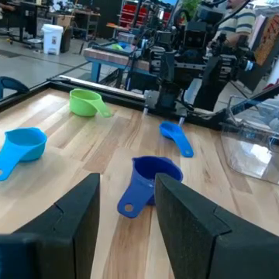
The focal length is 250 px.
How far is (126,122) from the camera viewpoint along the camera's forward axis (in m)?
0.651

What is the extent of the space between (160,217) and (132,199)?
0.230m

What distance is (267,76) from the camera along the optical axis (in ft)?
17.471

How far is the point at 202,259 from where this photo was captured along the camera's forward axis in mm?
68

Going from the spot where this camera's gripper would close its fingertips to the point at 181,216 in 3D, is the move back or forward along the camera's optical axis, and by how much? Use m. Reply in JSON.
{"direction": "back", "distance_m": 0.029}

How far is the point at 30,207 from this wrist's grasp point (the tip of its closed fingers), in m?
0.254

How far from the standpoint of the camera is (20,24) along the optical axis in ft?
16.419

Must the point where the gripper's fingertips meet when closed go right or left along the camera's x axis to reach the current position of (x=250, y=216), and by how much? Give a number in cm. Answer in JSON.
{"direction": "right", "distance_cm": 17.7}

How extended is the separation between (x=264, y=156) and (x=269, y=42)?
5.447 meters

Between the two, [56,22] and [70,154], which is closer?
[70,154]

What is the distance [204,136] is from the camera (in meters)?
0.692

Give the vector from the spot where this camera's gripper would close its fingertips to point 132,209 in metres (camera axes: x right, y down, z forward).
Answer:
(-0.005, 0.067, 0.205)

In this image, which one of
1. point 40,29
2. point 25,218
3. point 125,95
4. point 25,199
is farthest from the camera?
point 40,29

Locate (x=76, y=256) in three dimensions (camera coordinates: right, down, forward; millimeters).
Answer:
(-15, 28, 59)

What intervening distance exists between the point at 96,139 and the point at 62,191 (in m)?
0.185

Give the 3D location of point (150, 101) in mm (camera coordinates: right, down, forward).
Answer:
(32, -116, 788)

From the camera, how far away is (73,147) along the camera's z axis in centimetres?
47.6

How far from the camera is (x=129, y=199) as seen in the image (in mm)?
324

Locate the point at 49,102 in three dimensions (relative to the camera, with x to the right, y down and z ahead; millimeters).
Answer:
(-243, -100, 656)

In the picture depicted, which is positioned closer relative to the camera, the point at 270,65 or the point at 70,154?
the point at 70,154

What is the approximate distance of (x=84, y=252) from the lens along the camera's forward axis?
0.228 ft

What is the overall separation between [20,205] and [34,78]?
12.206 feet

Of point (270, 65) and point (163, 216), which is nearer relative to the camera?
point (163, 216)

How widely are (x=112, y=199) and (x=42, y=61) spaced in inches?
191.34

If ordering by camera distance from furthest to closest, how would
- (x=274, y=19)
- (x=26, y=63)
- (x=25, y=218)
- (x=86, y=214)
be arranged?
(x=274, y=19) > (x=26, y=63) > (x=25, y=218) > (x=86, y=214)

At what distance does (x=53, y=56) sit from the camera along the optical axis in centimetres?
504.9

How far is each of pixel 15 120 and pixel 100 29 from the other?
17.322 feet
